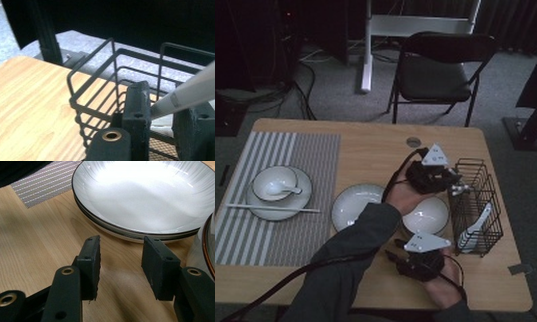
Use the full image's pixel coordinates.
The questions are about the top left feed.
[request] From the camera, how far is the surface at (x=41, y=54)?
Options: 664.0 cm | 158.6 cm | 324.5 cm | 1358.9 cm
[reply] 158.6 cm
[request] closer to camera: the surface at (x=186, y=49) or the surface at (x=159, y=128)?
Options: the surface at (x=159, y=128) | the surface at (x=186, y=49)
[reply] the surface at (x=159, y=128)
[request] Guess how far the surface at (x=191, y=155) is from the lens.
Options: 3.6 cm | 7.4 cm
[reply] 7.4 cm
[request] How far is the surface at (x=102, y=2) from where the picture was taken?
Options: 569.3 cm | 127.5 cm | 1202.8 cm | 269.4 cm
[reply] 127.5 cm
